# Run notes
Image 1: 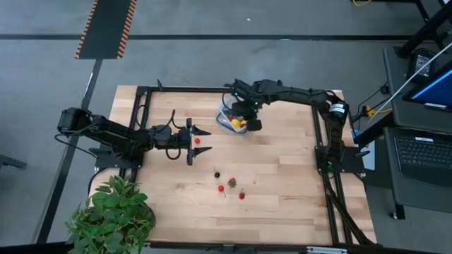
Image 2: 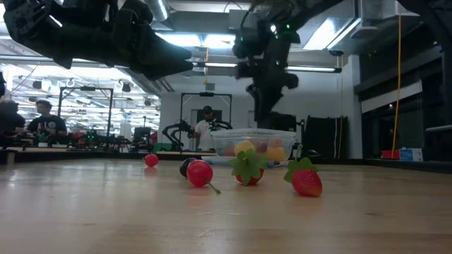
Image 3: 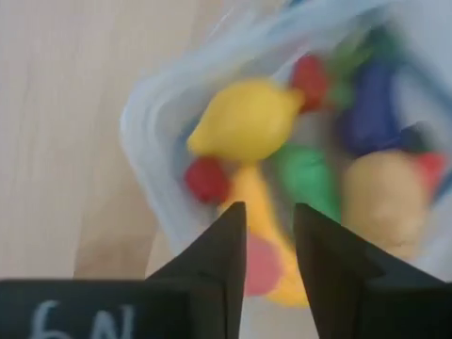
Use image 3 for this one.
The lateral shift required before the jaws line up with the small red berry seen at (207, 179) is 1.0 inches left.
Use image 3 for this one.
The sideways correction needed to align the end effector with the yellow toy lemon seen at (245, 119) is 0.2 inches left.
